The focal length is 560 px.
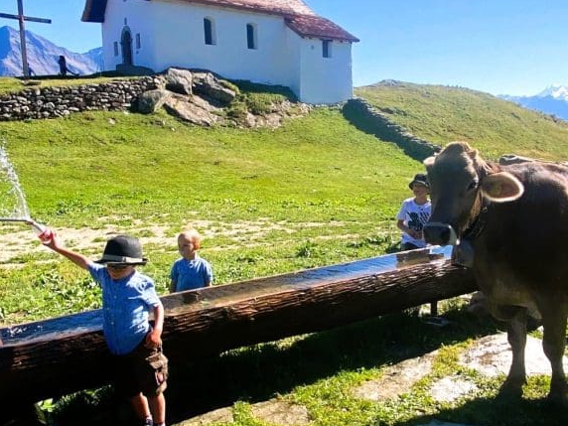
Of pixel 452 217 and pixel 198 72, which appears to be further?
pixel 198 72

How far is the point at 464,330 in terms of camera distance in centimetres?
745

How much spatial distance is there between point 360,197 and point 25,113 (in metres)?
16.4

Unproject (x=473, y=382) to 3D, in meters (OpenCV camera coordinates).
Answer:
(2.07, 1.86, 5.99)

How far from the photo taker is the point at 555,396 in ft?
17.3

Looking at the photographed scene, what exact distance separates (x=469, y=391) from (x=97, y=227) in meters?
10.4

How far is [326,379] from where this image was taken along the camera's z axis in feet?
19.9

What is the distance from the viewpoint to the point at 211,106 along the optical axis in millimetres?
32637

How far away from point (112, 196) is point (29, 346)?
14319mm

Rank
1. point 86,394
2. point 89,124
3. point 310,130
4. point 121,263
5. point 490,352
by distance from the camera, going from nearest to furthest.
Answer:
point 121,263, point 86,394, point 490,352, point 89,124, point 310,130

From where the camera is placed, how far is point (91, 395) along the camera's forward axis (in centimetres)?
561

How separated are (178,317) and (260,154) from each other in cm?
2305

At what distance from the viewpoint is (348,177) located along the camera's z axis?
25.7 meters

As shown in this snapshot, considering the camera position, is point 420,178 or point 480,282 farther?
point 420,178

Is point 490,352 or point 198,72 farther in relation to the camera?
point 198,72

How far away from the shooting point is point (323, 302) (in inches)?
242

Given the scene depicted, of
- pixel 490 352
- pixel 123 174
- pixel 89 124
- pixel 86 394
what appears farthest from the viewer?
pixel 89 124

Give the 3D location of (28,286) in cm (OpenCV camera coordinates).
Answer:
(-417, 120, 928)

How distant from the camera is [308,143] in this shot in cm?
3202

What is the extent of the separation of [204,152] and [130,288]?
72.7 ft

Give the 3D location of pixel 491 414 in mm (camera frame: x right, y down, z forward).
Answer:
(1991, 1936, 5245)

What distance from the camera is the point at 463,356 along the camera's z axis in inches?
263

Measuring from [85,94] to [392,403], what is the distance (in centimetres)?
2659
